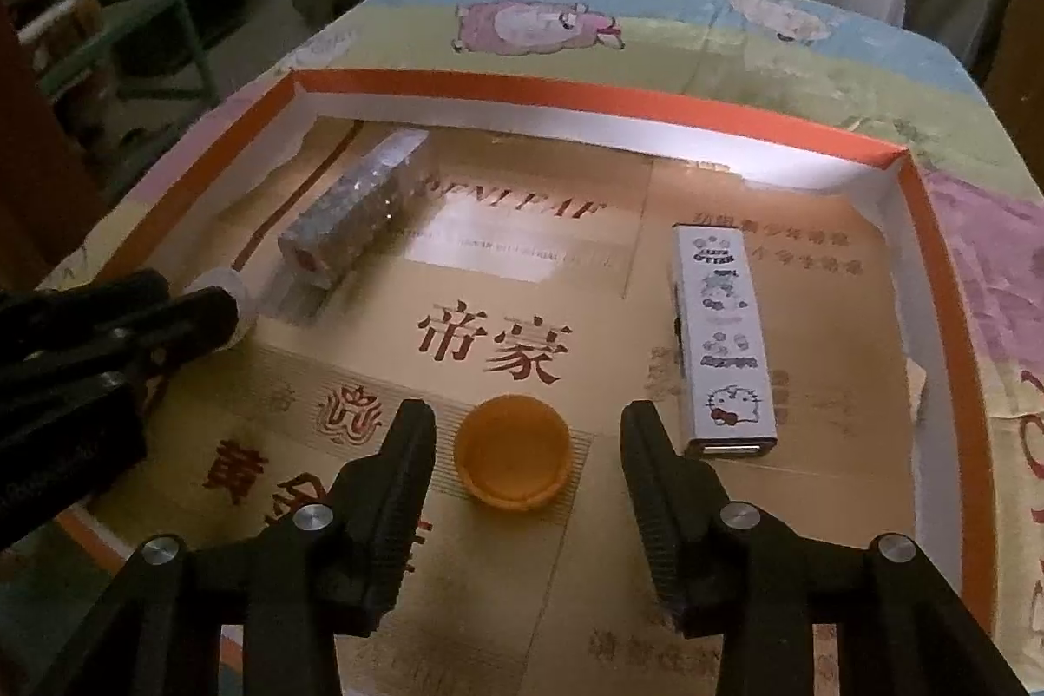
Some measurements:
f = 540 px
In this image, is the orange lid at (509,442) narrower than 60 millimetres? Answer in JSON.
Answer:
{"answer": true}
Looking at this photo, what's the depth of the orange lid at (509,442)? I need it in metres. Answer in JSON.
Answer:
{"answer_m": 0.136}
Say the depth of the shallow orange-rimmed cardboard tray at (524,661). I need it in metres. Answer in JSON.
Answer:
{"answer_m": 0.107}
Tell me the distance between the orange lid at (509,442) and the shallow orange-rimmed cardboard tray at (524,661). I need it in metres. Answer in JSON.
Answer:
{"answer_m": 0.059}
